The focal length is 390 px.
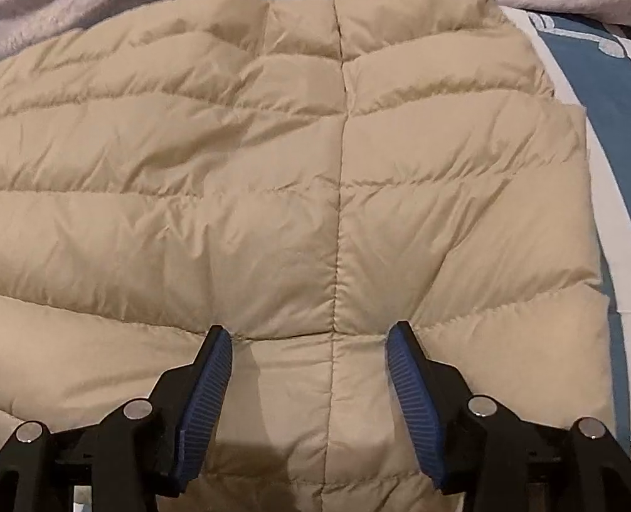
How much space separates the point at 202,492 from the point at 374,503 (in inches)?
2.02

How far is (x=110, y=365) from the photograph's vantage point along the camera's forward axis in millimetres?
109

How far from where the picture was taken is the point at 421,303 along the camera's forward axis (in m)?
0.12

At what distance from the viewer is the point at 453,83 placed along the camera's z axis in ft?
0.42

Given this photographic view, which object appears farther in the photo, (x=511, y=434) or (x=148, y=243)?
(x=148, y=243)

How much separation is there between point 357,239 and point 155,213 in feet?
0.23

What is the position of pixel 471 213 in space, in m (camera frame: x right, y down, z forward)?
(0.049, -0.013, 0.114)

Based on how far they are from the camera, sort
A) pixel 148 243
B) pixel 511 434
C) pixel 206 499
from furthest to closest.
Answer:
pixel 148 243 → pixel 206 499 → pixel 511 434

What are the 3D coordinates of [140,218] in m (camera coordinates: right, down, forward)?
(-0.061, -0.013, 0.124)

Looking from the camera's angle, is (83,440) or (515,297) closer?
(83,440)

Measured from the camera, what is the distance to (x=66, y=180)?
0.13 m

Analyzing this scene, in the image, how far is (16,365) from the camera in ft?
0.34

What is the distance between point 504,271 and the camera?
10.3 cm

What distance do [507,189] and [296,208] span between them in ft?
0.23

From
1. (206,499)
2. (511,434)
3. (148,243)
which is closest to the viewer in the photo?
(511,434)

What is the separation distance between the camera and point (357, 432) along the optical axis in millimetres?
100

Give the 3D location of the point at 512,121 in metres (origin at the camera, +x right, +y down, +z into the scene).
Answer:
(0.068, -0.046, 0.115)

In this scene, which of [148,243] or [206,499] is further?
[148,243]

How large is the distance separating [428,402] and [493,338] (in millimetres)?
33

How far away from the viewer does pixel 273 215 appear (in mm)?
124

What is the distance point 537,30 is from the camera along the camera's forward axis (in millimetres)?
258

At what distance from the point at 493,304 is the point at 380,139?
0.07 metres

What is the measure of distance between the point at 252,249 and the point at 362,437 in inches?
2.61
